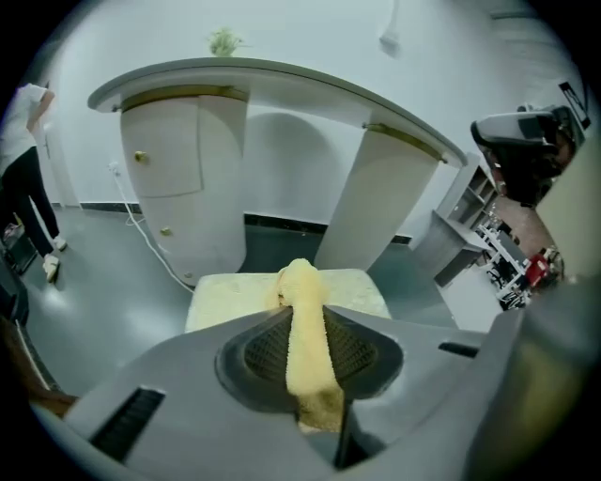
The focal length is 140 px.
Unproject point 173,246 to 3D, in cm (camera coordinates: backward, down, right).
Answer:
(-36.8, 2.7, -42.2)

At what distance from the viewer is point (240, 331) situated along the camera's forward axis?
0.204ft

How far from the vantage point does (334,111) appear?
1.362 feet

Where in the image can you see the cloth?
(310, 347)

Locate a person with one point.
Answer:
[29,178]

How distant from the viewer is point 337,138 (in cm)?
65.8

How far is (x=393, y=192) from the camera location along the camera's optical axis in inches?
15.02

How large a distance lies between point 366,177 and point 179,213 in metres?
0.565

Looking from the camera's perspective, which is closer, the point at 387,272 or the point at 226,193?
the point at 226,193

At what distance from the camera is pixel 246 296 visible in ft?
0.665

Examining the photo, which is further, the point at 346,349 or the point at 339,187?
the point at 339,187

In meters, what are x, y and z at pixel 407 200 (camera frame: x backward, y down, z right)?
(-0.395, -0.124, 0.341)

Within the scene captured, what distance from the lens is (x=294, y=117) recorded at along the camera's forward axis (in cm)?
58.2

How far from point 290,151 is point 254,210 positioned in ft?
1.430

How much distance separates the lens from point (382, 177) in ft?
1.226

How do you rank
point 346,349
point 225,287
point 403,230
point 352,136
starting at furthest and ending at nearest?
1. point 403,230
2. point 352,136
3. point 225,287
4. point 346,349

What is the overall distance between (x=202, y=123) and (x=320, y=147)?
61.1cm

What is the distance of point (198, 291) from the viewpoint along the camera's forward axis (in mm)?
192

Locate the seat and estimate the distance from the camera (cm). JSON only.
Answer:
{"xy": [225, 296], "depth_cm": 19.6}

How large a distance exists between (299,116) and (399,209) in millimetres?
636

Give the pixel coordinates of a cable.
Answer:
(141, 234)
